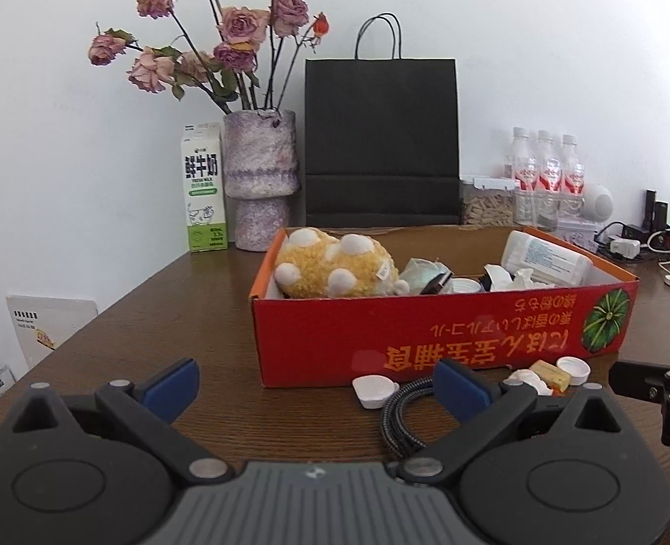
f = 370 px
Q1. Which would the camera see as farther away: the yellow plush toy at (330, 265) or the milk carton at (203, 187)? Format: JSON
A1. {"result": "milk carton"}

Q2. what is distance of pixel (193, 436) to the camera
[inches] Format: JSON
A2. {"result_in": 8}

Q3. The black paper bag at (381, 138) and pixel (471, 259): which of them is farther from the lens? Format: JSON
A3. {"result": "black paper bag at (381, 138)"}

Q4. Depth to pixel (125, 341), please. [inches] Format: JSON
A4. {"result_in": 12}

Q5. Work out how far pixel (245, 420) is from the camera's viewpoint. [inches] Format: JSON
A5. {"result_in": 9}

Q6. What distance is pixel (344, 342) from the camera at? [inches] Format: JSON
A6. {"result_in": 9}

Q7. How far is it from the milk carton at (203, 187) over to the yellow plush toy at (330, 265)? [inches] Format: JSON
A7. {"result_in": 17}

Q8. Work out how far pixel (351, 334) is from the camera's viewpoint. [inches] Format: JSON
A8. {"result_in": 9}

